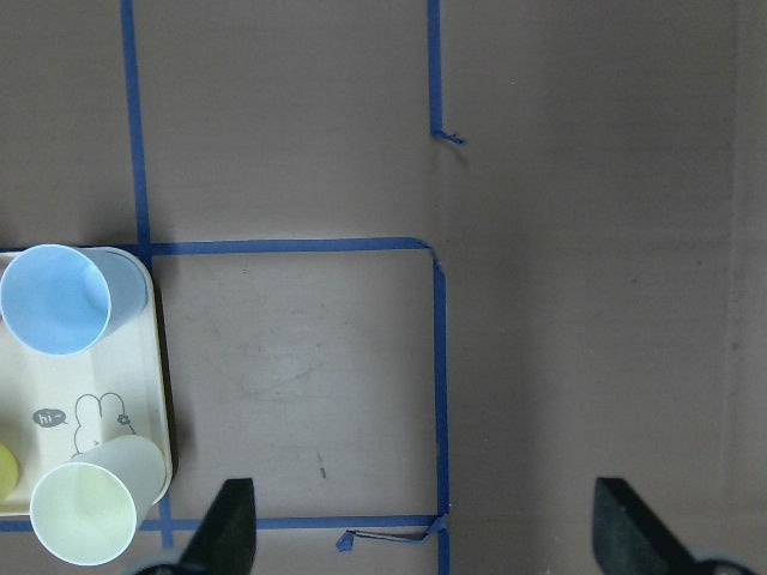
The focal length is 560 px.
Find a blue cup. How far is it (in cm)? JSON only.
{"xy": [65, 296], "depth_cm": 43.6}
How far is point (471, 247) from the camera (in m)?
0.45
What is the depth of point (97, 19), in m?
0.43
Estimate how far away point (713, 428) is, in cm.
46.9
